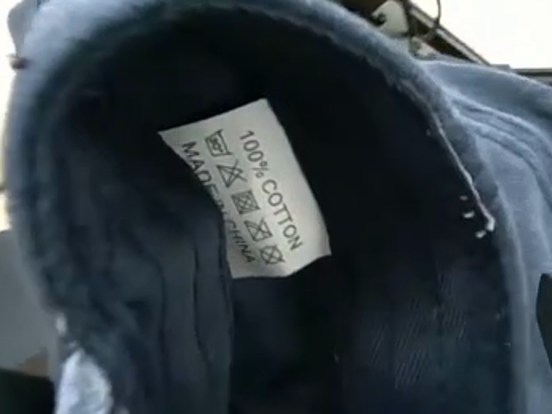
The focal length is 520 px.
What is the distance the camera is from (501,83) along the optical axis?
13.2 centimetres

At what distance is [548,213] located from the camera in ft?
0.405

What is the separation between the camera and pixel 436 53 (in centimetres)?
48.9

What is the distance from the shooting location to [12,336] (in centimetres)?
24.1

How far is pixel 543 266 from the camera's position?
11.7cm

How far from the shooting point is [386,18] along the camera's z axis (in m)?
0.443

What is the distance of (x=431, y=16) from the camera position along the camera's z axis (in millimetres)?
493

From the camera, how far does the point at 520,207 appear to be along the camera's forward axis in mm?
121

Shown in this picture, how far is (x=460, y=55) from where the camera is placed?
51.3 centimetres
